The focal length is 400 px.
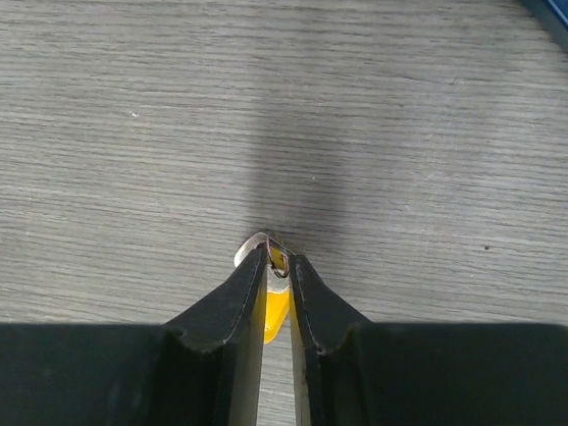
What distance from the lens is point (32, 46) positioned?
14.4cm

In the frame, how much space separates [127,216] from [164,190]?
0.02 m

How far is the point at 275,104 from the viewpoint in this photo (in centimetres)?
13.9

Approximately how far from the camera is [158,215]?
159 millimetres

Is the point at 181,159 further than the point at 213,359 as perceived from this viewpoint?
Yes

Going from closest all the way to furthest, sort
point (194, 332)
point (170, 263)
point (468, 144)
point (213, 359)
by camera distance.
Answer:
1. point (213, 359)
2. point (194, 332)
3. point (468, 144)
4. point (170, 263)

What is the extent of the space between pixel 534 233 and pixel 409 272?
1.78 inches

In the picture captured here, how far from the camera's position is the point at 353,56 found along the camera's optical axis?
130 mm

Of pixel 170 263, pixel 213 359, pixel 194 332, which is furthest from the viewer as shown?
pixel 170 263

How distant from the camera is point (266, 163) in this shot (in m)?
0.15

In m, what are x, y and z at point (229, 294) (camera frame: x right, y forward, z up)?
(-0.014, 0.101, -0.021)

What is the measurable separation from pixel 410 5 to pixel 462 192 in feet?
0.21

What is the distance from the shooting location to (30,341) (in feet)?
0.11

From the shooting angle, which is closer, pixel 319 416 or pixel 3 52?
pixel 319 416

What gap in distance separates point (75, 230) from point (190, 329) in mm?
113

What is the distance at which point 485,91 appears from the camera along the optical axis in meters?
0.13

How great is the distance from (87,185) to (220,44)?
0.08 m

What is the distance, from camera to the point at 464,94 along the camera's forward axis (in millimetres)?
129

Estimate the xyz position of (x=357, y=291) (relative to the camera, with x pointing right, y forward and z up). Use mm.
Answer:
(29, 157, -31)

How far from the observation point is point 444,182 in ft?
0.46

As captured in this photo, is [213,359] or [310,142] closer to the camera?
[213,359]

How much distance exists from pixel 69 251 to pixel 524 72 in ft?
0.60

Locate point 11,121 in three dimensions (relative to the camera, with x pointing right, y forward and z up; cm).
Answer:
(-10.7, 15.5, 3.6)
